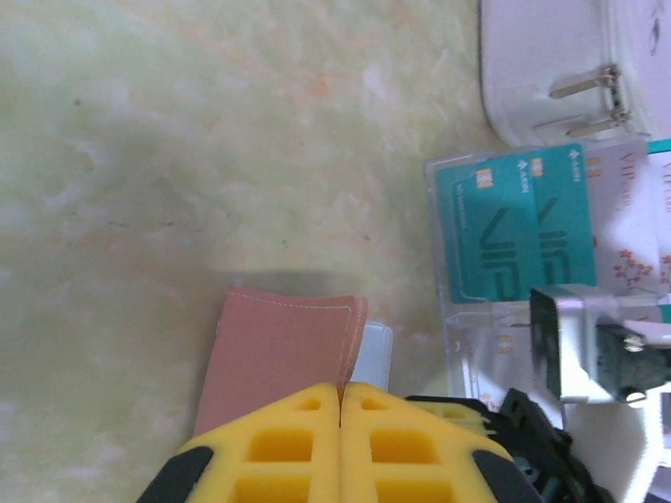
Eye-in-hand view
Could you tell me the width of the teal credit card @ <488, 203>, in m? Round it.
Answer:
About 0.05 meters
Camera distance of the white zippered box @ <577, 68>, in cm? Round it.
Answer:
About 26 centimeters
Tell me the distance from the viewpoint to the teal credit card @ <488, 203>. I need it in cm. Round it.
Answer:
About 25 centimeters
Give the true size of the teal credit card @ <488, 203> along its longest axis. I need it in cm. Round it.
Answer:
About 8 centimeters
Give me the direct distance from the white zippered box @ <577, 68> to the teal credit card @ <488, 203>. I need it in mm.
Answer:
About 110 millimeters
